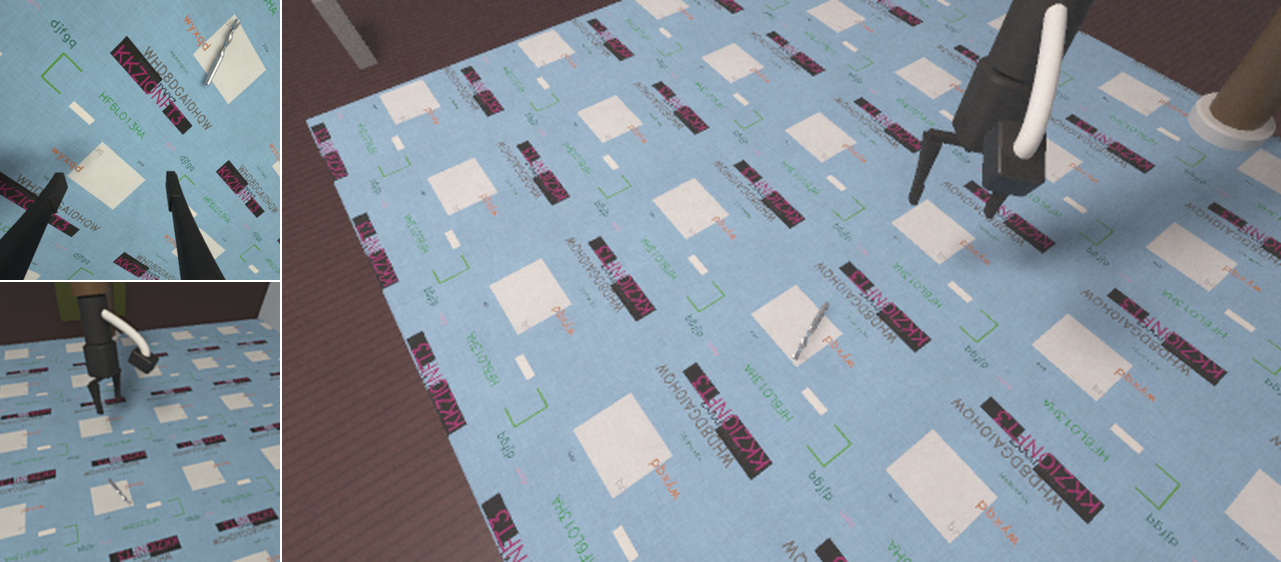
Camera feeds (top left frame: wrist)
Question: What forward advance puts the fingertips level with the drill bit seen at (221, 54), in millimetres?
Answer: It's 124 millimetres.

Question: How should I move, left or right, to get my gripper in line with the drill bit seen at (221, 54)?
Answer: From what I can see, right.

